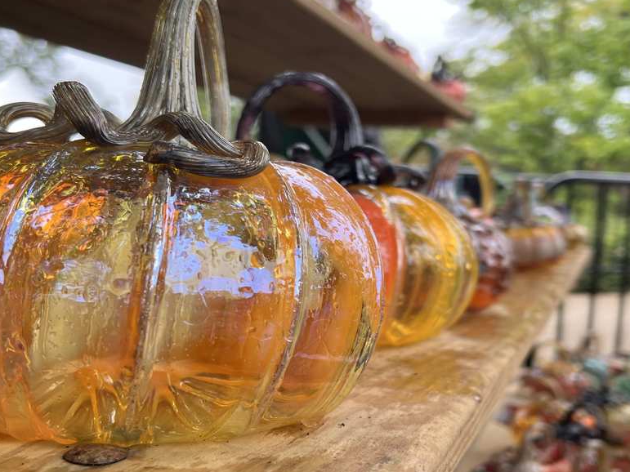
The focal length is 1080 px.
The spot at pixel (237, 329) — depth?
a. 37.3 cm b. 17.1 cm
a
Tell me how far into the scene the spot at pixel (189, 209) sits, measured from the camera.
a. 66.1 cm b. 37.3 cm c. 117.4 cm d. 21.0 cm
b
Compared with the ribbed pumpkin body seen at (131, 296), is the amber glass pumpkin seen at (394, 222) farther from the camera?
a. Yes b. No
a
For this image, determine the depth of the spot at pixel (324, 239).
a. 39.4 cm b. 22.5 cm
a
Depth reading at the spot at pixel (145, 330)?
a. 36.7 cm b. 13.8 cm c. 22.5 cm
a
